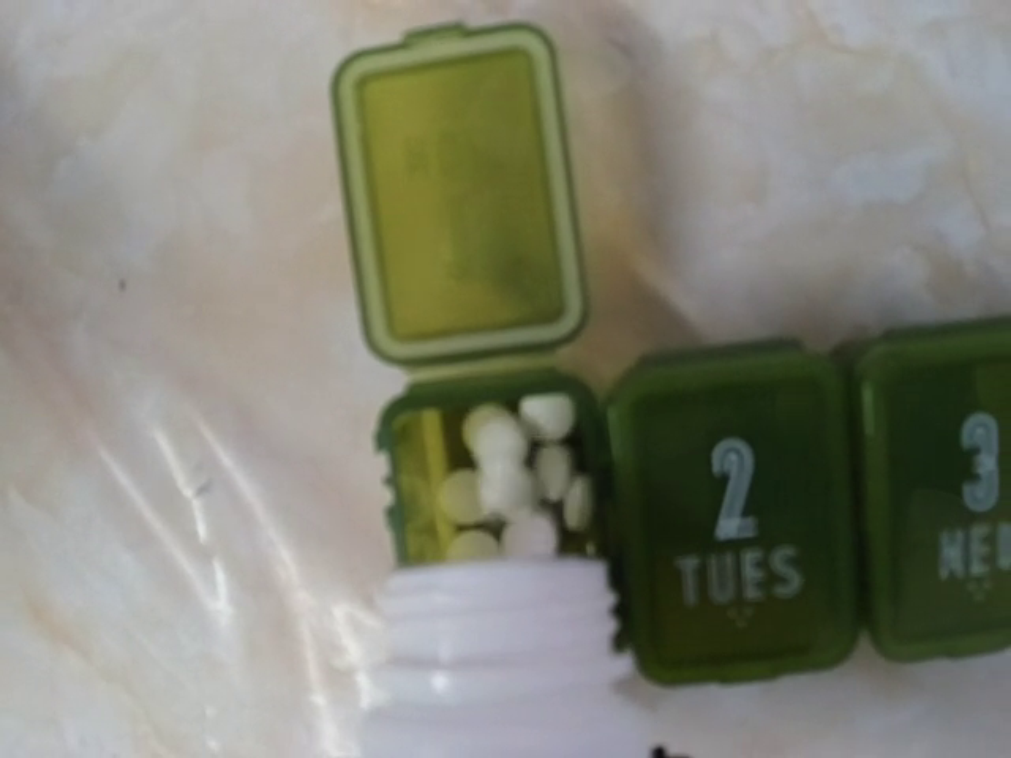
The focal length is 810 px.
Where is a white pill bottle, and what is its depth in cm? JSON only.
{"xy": [503, 670], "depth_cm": 7.6}
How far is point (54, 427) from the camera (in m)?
0.134
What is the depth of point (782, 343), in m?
0.095
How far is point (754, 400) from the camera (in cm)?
9.1
